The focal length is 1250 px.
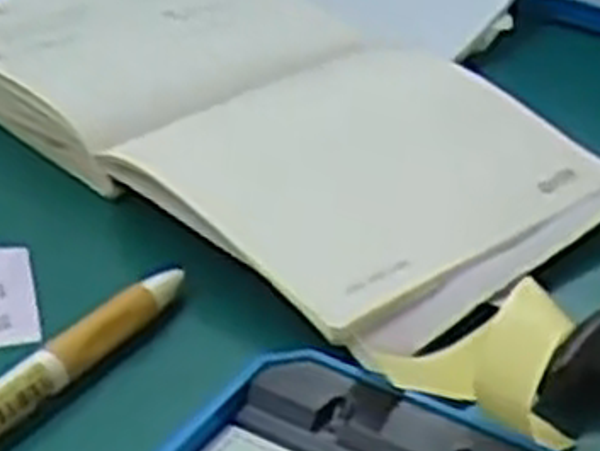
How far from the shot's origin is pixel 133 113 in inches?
16.68

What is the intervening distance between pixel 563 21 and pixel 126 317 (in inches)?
11.23

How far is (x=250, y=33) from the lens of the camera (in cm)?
47.8

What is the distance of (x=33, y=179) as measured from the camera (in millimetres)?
426

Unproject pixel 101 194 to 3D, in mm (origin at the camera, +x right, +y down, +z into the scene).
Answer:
(-65, -10, 409)

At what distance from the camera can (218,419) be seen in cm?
30.8

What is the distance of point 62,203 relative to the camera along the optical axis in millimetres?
414

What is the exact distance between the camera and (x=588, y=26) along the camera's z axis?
54.1 centimetres

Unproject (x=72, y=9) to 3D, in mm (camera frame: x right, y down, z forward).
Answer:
(-88, -83, 494)

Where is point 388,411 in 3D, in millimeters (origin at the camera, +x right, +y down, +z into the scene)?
(22, 46, 306)

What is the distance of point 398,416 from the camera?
0.304 metres

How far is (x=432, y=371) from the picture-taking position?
33.0cm

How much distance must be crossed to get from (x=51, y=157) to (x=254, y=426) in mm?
160

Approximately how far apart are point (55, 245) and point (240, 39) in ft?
0.395

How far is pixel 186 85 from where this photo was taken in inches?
17.31

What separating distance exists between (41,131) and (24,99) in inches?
0.48
